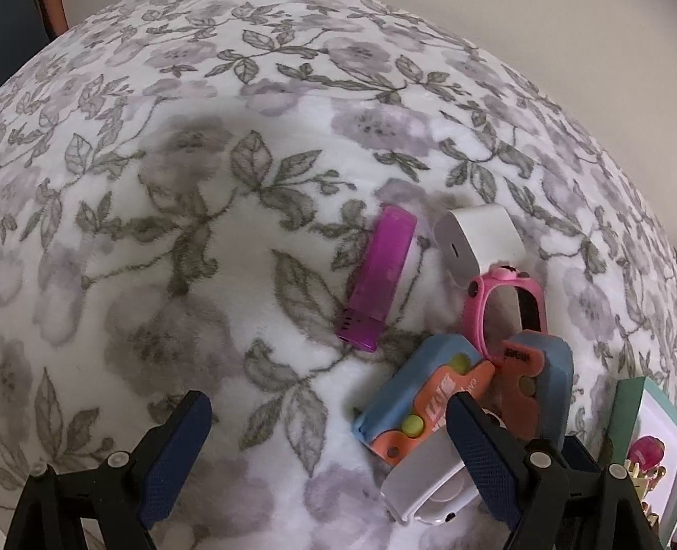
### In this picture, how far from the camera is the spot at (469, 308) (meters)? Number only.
0.15

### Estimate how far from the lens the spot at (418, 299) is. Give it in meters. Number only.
0.16

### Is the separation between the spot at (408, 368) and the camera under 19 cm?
yes

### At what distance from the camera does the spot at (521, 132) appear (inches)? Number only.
9

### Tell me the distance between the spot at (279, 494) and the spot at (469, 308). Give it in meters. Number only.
0.13

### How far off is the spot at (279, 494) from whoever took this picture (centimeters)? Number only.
12

